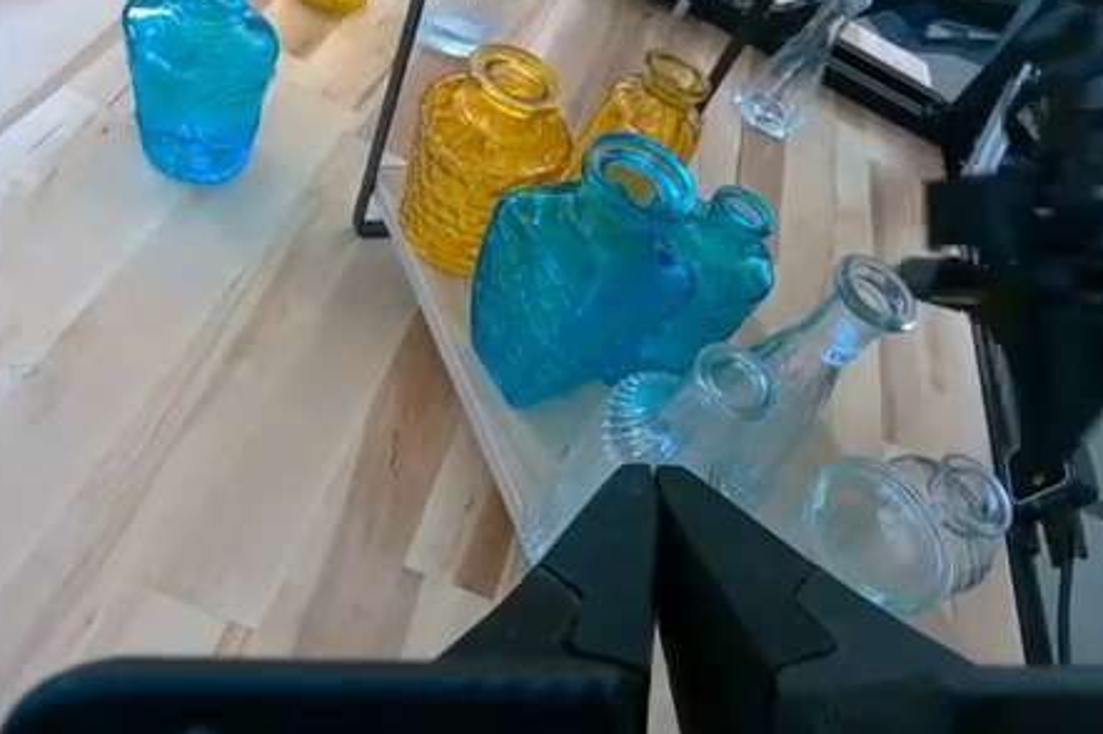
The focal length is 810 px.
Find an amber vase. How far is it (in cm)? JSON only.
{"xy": [490, 151], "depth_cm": 35.4}
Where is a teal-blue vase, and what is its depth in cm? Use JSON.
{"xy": [200, 41], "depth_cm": 37.5}
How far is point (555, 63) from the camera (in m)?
0.64
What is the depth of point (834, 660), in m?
0.06
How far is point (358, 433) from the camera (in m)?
0.39
